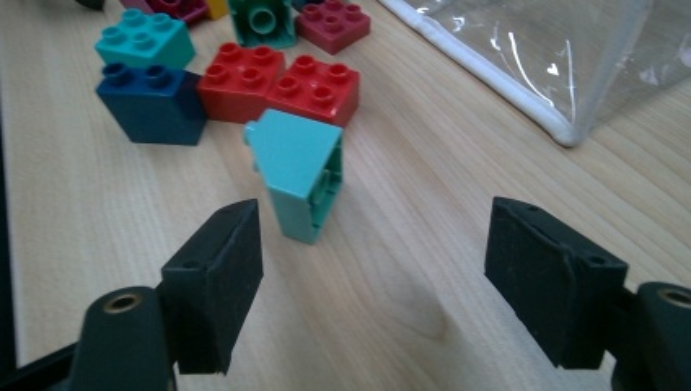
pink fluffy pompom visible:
no
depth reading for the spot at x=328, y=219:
0.14 m
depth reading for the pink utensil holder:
not visible
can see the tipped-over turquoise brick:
yes
